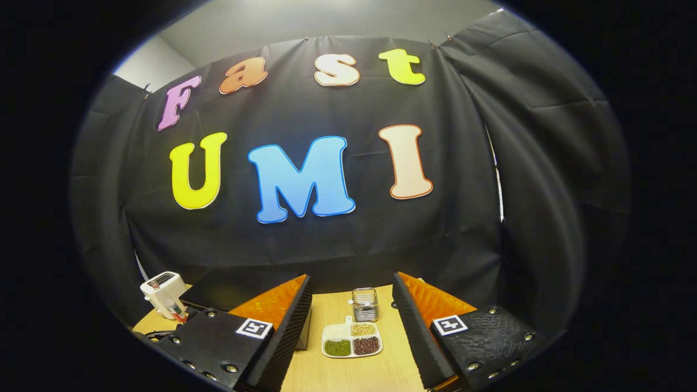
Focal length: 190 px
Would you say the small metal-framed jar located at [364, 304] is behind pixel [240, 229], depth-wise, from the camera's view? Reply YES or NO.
NO

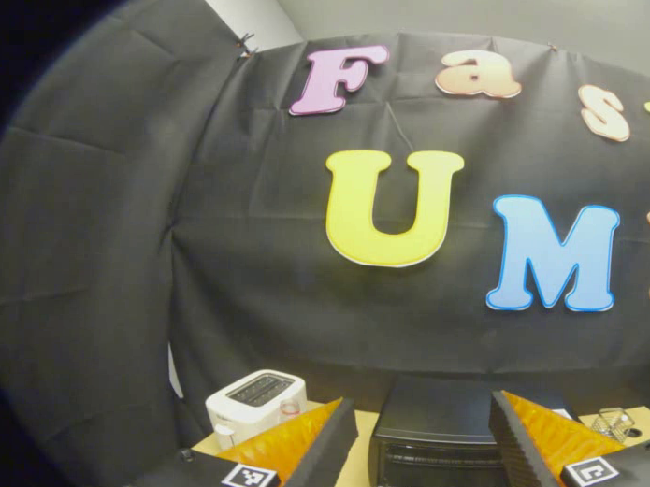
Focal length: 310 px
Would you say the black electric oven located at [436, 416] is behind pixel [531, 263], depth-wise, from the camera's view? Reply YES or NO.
NO

